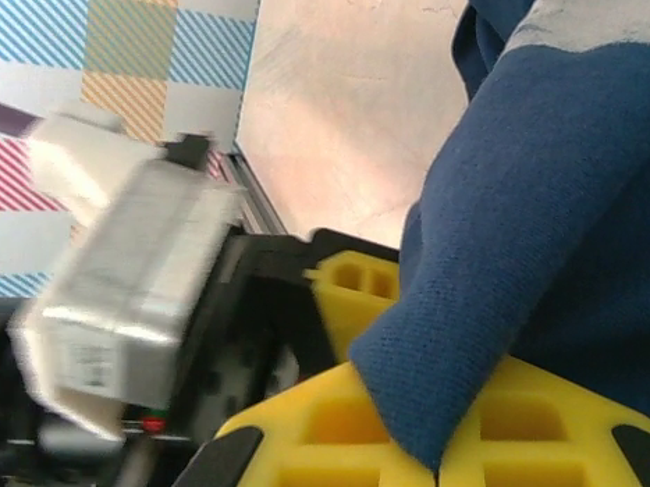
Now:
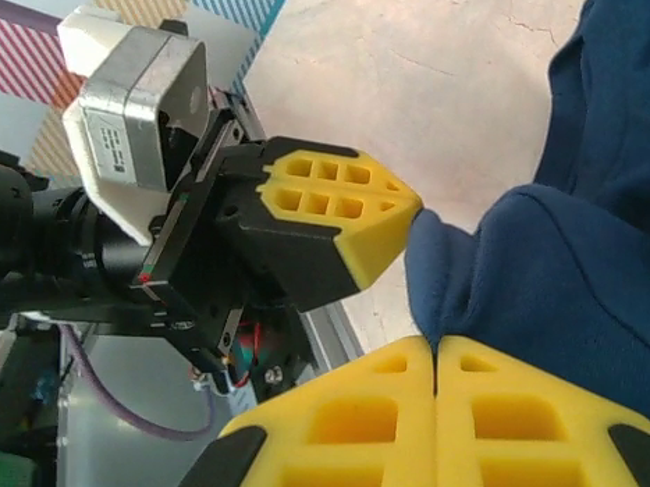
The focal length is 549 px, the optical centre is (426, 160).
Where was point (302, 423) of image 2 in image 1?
on the gripper
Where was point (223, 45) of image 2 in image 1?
[214, 112]
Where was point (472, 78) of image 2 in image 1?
[400, 76]
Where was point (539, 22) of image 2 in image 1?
[440, 2]
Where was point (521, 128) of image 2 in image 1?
[447, 112]
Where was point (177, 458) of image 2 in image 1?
out of view
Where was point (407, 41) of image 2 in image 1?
[344, 57]
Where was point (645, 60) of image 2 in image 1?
[515, 7]
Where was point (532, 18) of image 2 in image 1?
out of view
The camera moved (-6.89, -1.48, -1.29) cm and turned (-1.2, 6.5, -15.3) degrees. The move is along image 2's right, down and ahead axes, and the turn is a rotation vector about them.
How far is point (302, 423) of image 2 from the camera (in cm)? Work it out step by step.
Same point in image 1: it moves with the camera, so can't triangulate
Depth by eye ≈ 6.4 cm
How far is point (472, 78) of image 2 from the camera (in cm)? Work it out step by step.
Same point in image 1: (400, 76)
Lens distortion: small
With the camera's turn undone = (400, 76) rotated by (1.2, -6.5, 15.3) degrees = (363, 51)
Disparity in x = 363 − 472 = -109 px
Pixels from centre = 363 − 426 = -63 px
Depth = (focal length × move right − pixels from centre × move ahead) / disparity = (549 × (-6.89) − (-63) × (-1.29)) / (-109) = (-3782.61 − 81.27) / (-109) = -3863.88 / (-109) = 35.4 cm
